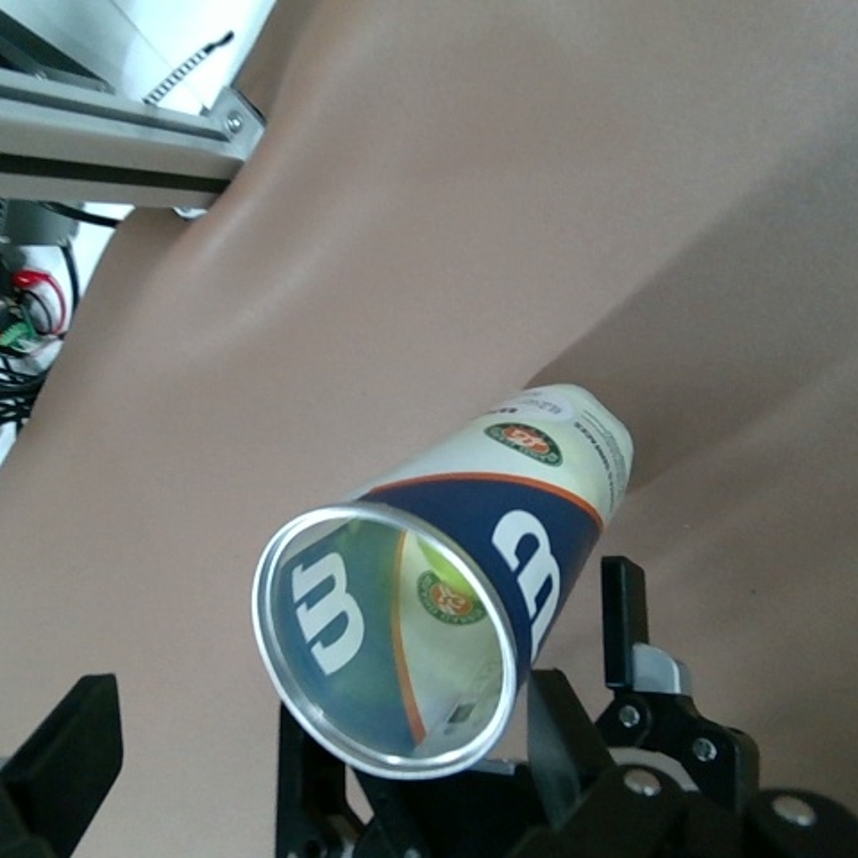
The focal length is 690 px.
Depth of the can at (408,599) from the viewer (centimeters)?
20.5
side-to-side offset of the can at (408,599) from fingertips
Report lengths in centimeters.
2.2 right
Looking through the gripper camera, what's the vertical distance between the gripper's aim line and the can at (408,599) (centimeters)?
0.5 up
